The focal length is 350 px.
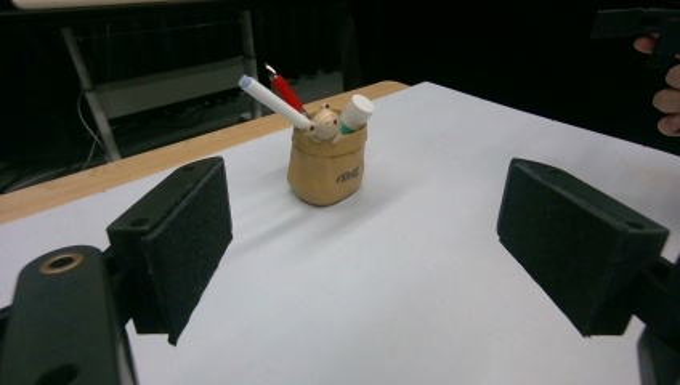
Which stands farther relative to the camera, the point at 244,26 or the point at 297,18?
the point at 297,18

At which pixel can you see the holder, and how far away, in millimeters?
(327,166), 339 millimeters

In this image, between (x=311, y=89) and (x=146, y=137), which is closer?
(x=146, y=137)

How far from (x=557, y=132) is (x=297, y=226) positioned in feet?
1.435

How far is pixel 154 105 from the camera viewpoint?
5.337 feet

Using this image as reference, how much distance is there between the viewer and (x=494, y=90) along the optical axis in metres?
1.042

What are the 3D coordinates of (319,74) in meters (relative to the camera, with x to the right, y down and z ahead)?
(-0.154, -0.909, 2.671)

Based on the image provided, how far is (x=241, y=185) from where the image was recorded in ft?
1.311

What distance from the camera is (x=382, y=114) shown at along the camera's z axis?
57.8 cm

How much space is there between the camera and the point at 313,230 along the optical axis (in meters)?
0.338

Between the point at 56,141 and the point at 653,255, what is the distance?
6.294 feet

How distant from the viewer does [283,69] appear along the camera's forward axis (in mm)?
2424

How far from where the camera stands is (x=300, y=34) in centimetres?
239.3

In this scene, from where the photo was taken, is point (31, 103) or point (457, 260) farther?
point (31, 103)

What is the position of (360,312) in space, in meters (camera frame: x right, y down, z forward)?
(0.015, 0.090, 0.263)

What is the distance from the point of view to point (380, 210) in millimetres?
365

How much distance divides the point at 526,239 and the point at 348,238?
0.797 feet

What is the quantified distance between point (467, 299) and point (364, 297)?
81 mm
